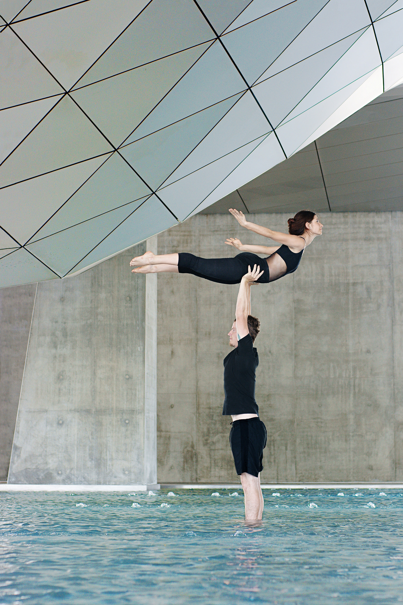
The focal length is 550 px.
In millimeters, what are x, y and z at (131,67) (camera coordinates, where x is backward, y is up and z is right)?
(-6723, 2891, -864)

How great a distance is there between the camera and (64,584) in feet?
12.2

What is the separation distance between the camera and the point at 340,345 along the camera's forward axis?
767 inches

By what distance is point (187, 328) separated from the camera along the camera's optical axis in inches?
795

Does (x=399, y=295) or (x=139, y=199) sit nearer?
(x=139, y=199)

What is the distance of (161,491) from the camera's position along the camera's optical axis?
14.6m

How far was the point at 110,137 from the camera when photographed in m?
7.56

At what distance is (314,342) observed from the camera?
19.5 meters

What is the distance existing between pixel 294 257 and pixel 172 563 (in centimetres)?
380

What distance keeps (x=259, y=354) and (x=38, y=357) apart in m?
8.16

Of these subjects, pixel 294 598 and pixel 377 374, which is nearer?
pixel 294 598

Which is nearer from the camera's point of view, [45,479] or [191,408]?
[45,479]

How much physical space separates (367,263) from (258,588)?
17663 millimetres

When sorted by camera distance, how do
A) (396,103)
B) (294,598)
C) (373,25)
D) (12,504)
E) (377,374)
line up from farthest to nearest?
(377,374) → (396,103) → (12,504) → (373,25) → (294,598)

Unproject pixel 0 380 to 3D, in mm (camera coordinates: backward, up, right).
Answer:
(-22750, -3261, -8352)

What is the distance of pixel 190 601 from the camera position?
3188 millimetres

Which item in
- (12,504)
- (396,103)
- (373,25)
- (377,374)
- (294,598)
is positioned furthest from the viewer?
(377,374)

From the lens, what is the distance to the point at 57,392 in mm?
15031

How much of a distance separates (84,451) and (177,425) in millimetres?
5497

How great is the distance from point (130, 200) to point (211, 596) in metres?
6.66

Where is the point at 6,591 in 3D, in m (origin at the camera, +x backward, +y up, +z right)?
(-3.45, -1.82, -1.23)

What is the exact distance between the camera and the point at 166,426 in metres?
19.7

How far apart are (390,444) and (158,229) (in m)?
13.1
